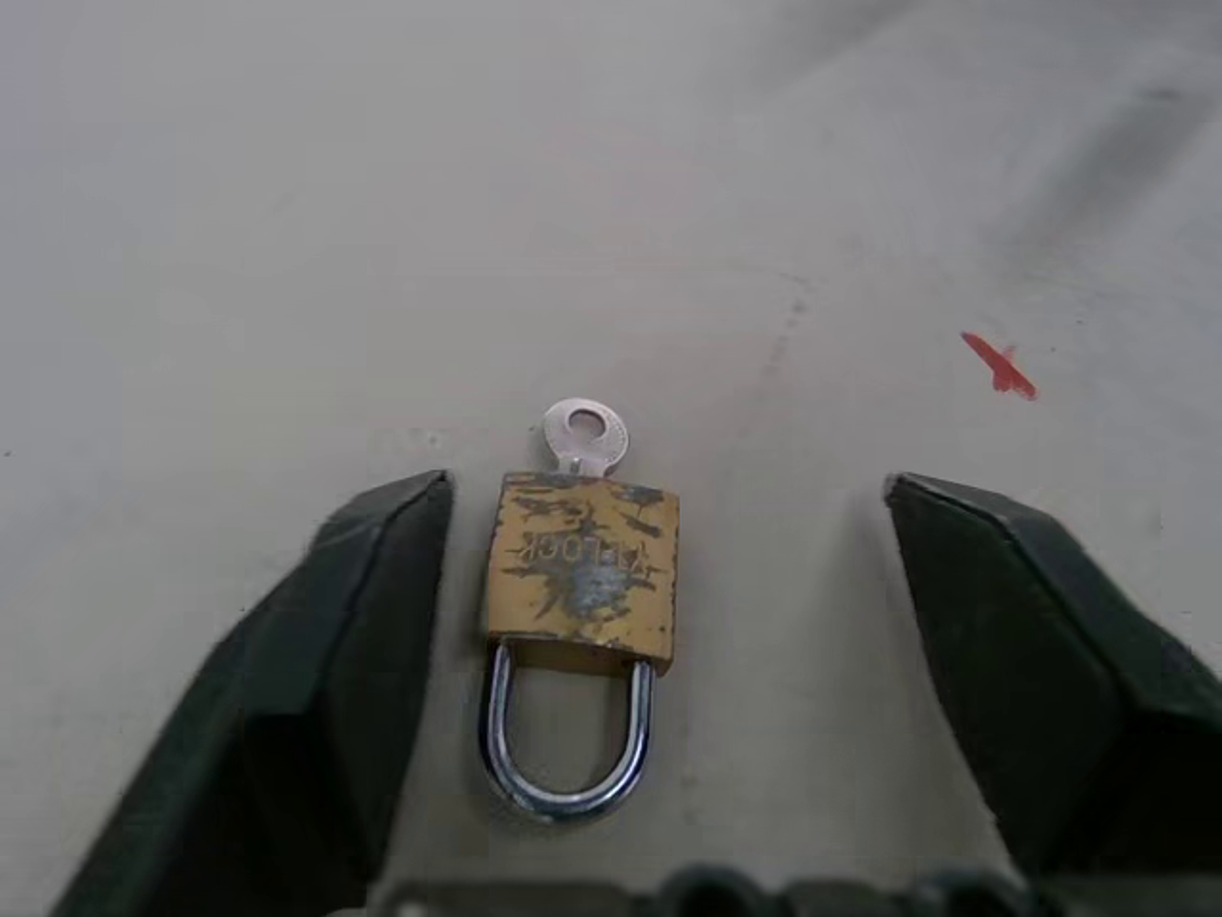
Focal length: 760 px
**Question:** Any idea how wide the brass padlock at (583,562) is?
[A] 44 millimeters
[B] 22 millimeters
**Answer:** [B]

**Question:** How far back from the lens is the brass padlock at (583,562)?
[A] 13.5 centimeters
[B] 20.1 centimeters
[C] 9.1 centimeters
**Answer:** [C]

